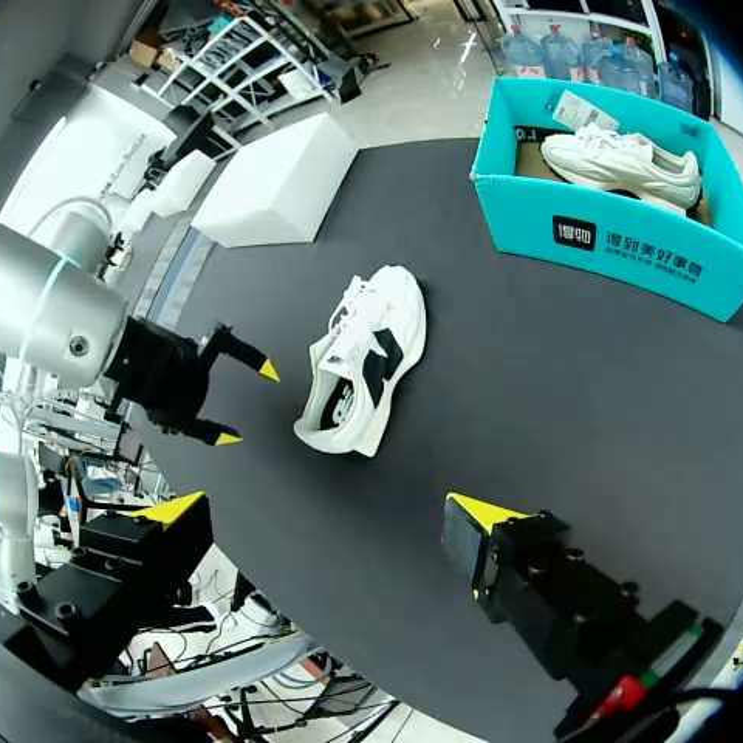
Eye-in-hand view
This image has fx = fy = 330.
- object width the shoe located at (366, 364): 12.7 cm
